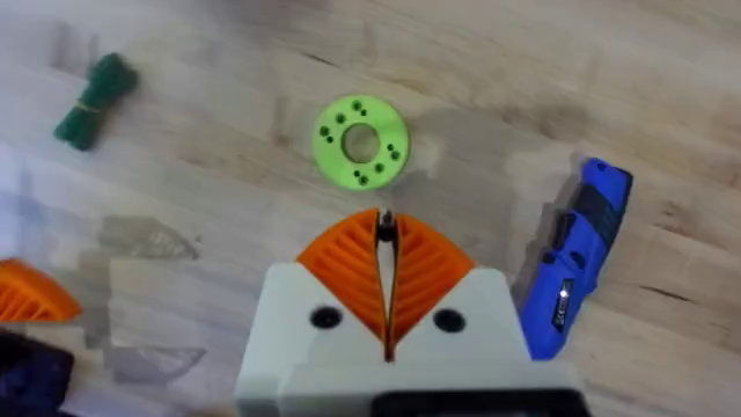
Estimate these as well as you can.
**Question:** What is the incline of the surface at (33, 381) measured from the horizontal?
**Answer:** 8 degrees

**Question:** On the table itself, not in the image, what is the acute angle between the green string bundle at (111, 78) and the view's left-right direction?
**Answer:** 49 degrees

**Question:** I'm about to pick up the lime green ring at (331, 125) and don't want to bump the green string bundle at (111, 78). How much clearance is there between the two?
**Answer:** 184 mm

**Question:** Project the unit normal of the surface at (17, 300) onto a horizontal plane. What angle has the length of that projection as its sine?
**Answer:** 6 degrees

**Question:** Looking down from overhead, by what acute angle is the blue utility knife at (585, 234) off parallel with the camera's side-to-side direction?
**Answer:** 69 degrees

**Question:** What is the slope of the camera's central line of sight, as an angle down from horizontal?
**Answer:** 79 degrees

